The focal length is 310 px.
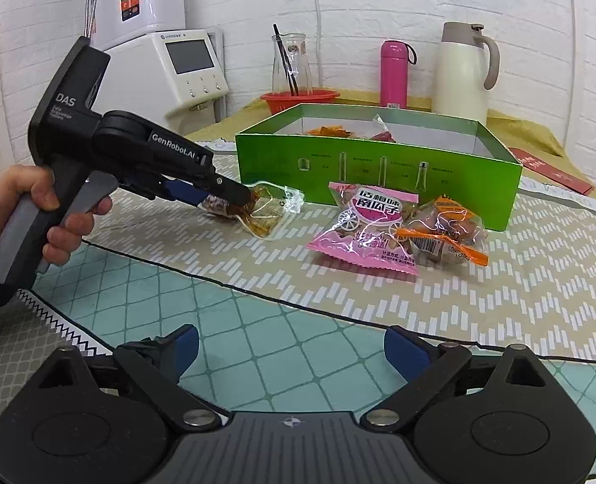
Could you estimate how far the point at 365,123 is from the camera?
0.44 meters

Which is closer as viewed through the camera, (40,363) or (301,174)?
(40,363)

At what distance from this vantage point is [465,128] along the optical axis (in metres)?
0.39

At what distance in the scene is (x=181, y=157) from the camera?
189 millimetres

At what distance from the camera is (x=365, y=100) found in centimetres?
71.5

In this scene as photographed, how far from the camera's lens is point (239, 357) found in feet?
0.53

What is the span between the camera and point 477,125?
0.38m

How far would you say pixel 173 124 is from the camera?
725 mm

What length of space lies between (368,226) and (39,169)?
23.4 centimetres

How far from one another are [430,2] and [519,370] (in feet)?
2.61

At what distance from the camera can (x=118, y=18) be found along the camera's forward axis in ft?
1.94

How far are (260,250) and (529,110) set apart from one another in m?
0.75

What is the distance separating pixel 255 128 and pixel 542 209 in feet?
1.17

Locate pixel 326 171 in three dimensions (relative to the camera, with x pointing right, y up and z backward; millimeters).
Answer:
(26, 66, -287)

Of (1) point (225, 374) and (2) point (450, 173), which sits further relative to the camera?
(2) point (450, 173)

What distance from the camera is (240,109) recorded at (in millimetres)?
830

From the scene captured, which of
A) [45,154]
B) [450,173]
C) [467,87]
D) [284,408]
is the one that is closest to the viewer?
[284,408]

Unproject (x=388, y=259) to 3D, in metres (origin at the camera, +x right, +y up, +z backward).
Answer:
(0.063, -0.012, -0.212)

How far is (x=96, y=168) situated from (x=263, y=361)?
168mm

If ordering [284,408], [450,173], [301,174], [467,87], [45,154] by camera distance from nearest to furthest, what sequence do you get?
[284,408] < [45,154] < [450,173] < [301,174] < [467,87]

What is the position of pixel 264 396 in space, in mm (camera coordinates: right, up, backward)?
(-16, -77, -141)

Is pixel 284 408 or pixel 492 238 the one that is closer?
pixel 284 408

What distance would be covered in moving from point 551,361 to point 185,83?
0.83 m
